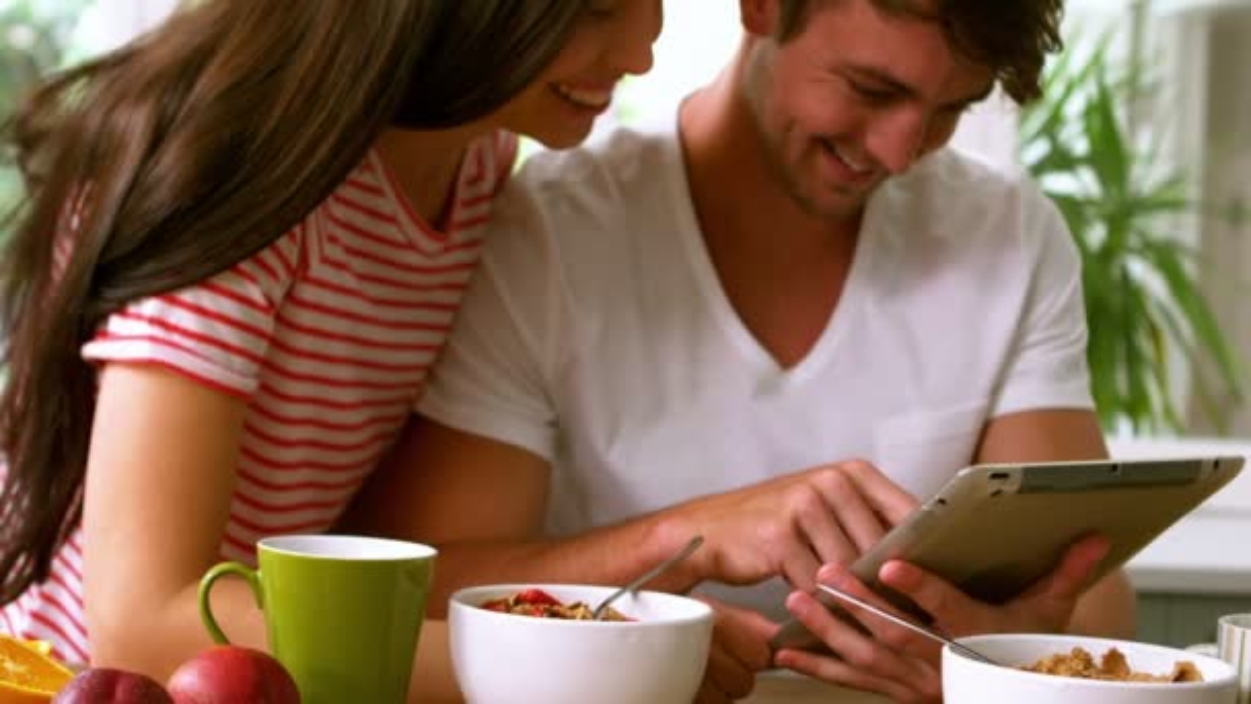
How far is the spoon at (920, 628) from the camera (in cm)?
163.2
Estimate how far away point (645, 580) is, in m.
1.647
